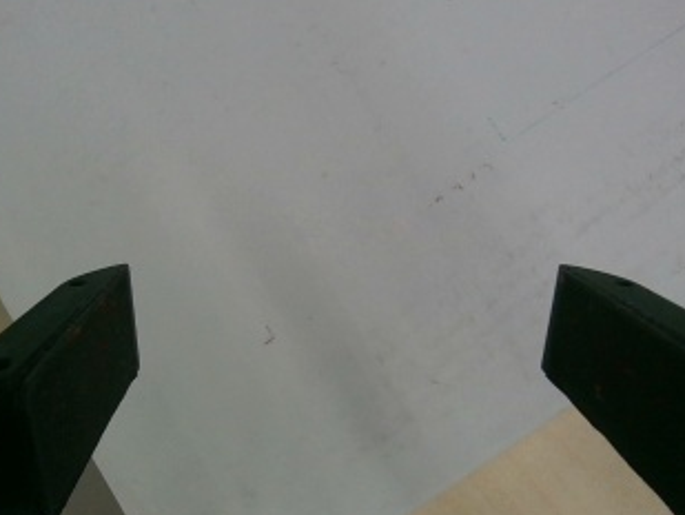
Estimate the camera's range to the bare white sheet near (324, 216).
A) 9.2 inches
B) 4.3 inches
C) 6.3 inches
D) 13.4 inches
A)
Estimate the camera's range to the table near (510, 482).
A) 9.0 inches
B) 15.4 inches
A)
Estimate the camera's range to pixel (491, 38).
A) 57.0 inches
B) 31.7 inches
C) 9.8 inches
D) 17.6 inches
C)
